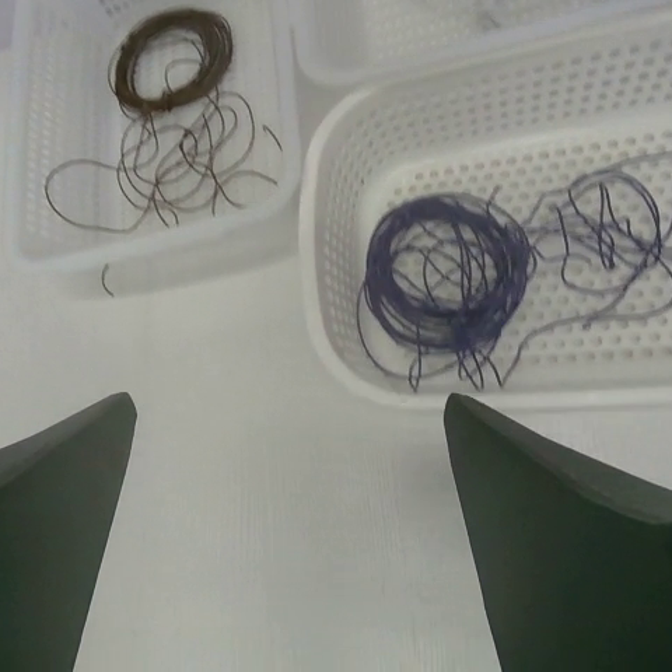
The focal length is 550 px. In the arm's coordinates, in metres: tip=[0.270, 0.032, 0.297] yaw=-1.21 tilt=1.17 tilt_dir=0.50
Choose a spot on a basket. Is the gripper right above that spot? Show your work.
Basket: pixel (542, 118)
Spot straight below the gripper: (411, 461)
Offset right in the picture ≈ 0.118 m
Offset up in the picture ≈ 0.253 m
Picture right, in the arm's axes = (cos(yaw), sin(yaw)) = (cos(-1.21), sin(-1.21)) = (0.353, -0.936)
Picture up, in the arm's axes = (-sin(yaw), cos(yaw)) = (0.936, 0.353)
Move = offset right * picture right + offset up * picture up = 0.118 * (0.353, -0.936) + 0.253 * (0.936, 0.353) = (0.278, -0.021) m
Target = tip + move = (0.270, 0.032) + (0.278, -0.021) = (0.548, 0.011) m
Distance to move = sqrt(0.278^2 + (-0.021)^2) = 0.279 m
Lined up (within 0.02 m)? 0.279 >= 0.02, so no
